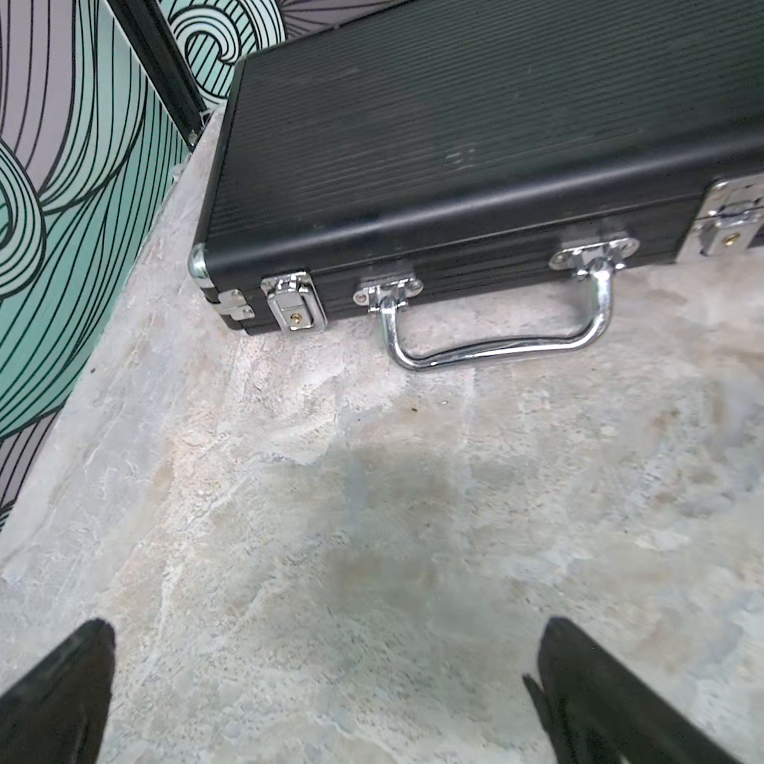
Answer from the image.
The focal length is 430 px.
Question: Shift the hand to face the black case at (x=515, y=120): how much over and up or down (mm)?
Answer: right: 89, up: 103

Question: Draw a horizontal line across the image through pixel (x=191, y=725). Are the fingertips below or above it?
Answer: above

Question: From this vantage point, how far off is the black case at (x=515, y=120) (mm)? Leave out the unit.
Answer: 200

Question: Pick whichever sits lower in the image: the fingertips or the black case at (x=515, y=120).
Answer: the fingertips

